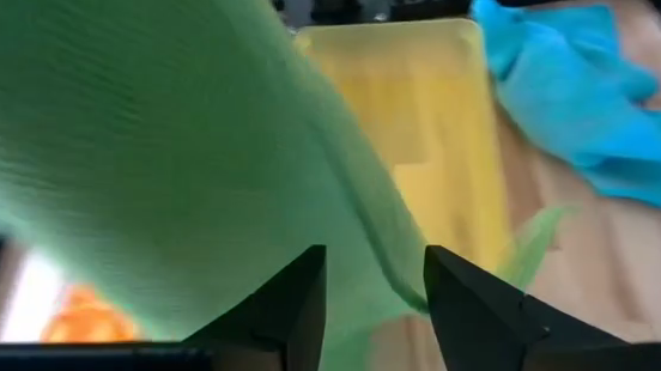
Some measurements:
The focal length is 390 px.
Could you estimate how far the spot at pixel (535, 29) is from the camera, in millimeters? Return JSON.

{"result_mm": 385}

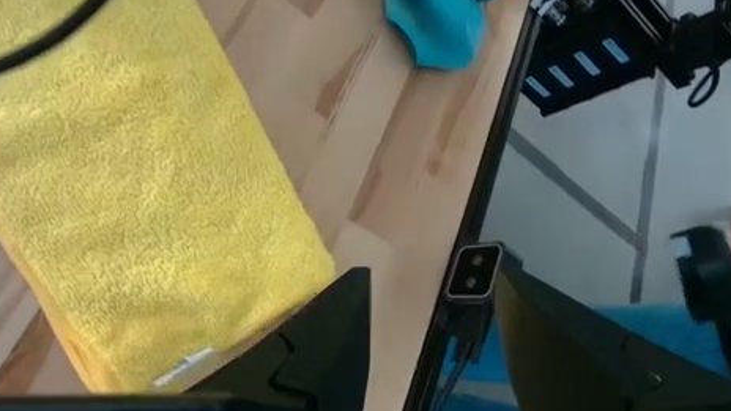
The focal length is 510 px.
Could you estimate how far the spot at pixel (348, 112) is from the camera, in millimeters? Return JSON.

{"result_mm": 383}

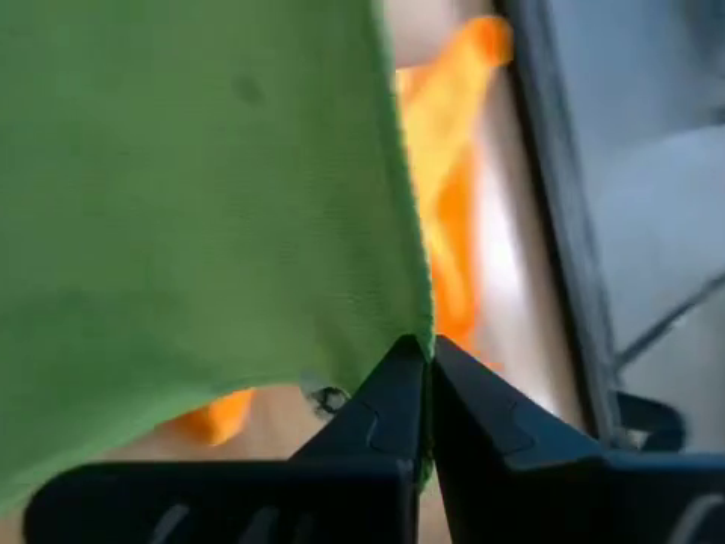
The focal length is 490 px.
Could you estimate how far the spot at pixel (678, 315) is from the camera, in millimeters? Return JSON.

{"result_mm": 2237}

